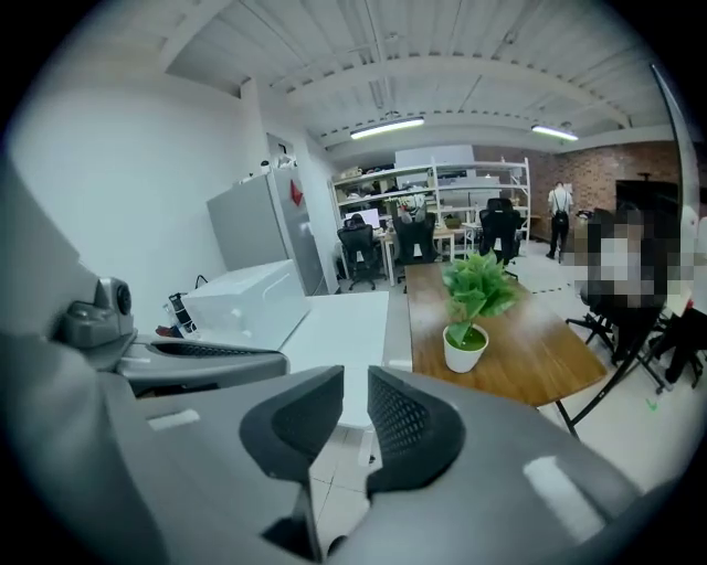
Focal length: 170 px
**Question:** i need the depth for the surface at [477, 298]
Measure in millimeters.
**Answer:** 272

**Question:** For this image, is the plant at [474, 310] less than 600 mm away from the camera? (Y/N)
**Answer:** Y

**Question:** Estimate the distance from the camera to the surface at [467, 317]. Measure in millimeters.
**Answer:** 293

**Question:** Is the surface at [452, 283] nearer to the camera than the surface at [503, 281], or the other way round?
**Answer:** surface at [503, 281]

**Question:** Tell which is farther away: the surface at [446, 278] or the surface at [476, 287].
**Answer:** surface at [446, 278]

